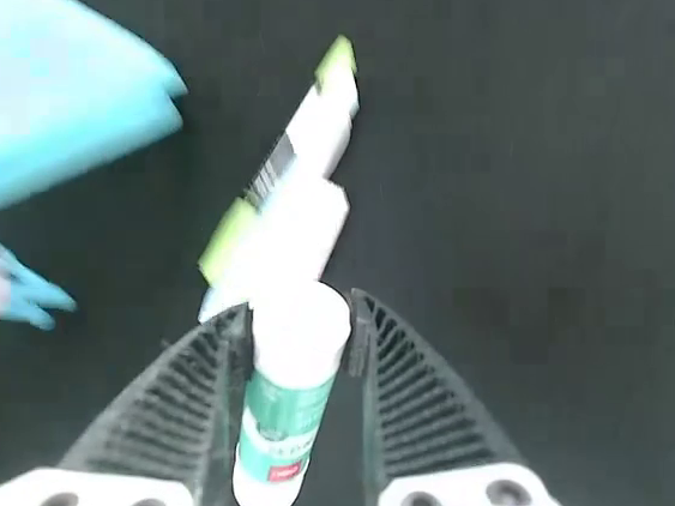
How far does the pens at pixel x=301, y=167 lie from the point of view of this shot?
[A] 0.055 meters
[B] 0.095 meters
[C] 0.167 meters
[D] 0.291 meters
D

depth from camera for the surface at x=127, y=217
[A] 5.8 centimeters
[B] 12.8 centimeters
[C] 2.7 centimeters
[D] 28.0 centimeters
D

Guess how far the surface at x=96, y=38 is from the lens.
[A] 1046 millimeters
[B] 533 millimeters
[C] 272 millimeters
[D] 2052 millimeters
C

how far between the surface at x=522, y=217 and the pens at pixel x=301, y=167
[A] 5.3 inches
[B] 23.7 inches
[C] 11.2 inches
A

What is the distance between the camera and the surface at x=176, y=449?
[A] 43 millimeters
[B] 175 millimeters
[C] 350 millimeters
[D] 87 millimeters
D

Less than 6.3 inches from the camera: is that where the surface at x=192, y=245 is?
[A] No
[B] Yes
A

